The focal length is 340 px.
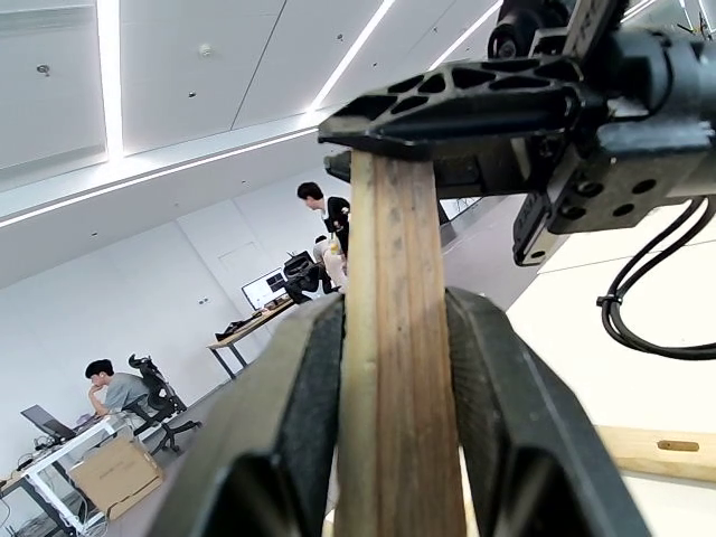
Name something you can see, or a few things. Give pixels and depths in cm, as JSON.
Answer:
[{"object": "wooden bar", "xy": [392, 370], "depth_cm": 7.9}]

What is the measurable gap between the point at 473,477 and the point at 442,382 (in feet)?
0.07

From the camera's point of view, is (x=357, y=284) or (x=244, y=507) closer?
(x=244, y=507)

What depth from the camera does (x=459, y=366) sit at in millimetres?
79

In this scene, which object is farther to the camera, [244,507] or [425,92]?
[425,92]

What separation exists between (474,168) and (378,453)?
120 millimetres

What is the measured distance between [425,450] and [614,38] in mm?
146

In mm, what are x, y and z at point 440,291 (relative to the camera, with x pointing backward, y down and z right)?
(-90, 1, 18)

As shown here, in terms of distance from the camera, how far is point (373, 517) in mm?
70

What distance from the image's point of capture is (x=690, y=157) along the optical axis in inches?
4.48

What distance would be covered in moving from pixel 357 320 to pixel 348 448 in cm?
2.9

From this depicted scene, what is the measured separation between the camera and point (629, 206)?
123mm

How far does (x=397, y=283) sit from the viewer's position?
3.51 inches

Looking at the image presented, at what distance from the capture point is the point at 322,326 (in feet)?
0.24

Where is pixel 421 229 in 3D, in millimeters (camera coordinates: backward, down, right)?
(-97, -16, 14)

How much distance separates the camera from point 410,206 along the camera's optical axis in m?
0.10

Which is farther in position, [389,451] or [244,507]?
[389,451]

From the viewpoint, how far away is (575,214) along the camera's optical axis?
124 millimetres
